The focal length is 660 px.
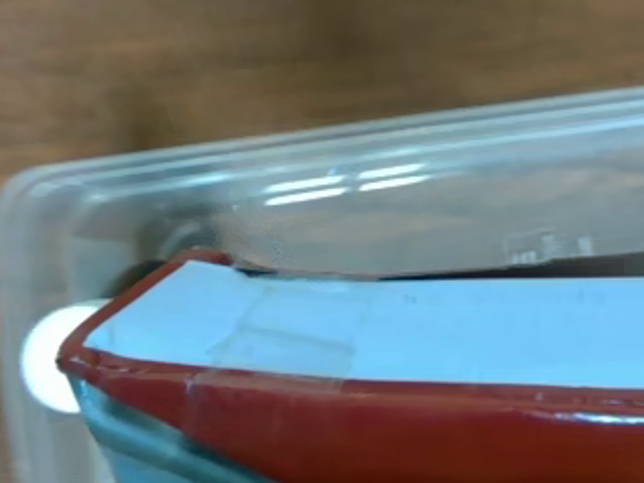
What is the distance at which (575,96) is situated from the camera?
0.305 m

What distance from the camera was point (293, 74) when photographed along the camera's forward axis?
31.1 cm

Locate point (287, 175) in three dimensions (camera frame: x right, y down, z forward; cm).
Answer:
(-1.4, -3.0, 30.8)

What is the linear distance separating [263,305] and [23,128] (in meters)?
0.279

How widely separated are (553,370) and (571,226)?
0.269 metres

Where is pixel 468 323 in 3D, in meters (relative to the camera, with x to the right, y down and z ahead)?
(0.014, 0.008, 0.063)

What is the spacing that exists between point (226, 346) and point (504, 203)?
263 mm

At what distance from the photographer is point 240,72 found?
31.1cm

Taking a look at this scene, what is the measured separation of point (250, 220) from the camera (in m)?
0.310

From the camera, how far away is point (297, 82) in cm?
31.0

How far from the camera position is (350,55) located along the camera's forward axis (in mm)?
310

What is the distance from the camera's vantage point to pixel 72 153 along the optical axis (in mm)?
313

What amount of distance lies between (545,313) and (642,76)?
0.950 ft

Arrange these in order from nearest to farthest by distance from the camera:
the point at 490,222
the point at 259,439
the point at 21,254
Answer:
the point at 259,439
the point at 21,254
the point at 490,222

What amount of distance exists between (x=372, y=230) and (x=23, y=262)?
0.476 feet

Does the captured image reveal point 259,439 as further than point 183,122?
No

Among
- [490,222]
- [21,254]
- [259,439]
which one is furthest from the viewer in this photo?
[490,222]

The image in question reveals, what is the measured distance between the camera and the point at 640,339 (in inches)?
2.31

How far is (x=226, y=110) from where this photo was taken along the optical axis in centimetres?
31.1

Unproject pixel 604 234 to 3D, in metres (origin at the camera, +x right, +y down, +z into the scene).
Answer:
(0.136, -0.003, 0.303)

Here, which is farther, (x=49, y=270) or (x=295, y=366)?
(x=49, y=270)

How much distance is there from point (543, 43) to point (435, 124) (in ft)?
0.221

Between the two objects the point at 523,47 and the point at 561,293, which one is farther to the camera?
the point at 523,47
